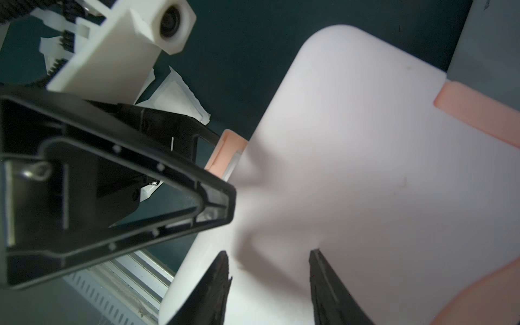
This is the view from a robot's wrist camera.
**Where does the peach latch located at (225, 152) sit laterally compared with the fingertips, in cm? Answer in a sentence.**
For the fingers to line up with the peach latch located at (225, 152), the hand should shift 3.4 cm left.

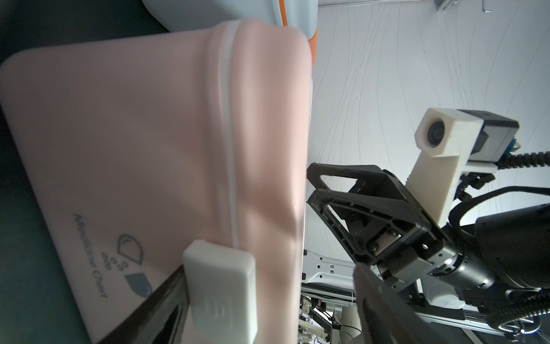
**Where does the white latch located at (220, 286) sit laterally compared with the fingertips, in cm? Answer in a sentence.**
For the fingers to line up with the white latch located at (220, 286), the hand should shift 2.2 cm left.

